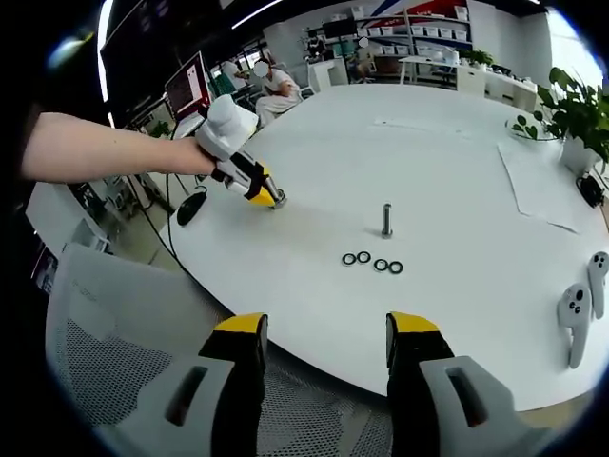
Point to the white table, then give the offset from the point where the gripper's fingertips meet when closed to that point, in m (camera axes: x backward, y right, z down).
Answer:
(457, 180), offset (-0.178, 0.247, -0.142)

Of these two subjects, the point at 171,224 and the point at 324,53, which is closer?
the point at 171,224

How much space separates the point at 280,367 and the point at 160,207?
11.244 ft

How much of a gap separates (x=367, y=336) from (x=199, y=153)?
32.3 cm

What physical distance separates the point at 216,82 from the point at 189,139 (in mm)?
1901

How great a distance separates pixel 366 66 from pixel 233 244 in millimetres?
4824

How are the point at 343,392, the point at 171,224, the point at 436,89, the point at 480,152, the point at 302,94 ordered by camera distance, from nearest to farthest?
the point at 343,392
the point at 480,152
the point at 171,224
the point at 436,89
the point at 302,94

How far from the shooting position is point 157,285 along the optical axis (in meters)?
0.255

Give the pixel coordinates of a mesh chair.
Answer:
(114,370)

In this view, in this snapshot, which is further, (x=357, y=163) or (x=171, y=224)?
(x=171, y=224)

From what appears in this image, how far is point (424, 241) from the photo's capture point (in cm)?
25.4

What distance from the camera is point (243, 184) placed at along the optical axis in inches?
11.29

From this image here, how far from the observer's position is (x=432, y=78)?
293.7cm

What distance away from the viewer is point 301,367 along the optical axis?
19.5cm

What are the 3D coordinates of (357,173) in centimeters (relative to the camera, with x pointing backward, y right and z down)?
(-38.2, 7.5, -10.4)

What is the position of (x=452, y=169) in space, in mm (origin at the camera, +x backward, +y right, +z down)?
(-325, 265, -113)

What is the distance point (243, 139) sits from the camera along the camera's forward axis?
235mm

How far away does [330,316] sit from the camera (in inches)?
8.87

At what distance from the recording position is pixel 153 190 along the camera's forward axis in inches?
102.31
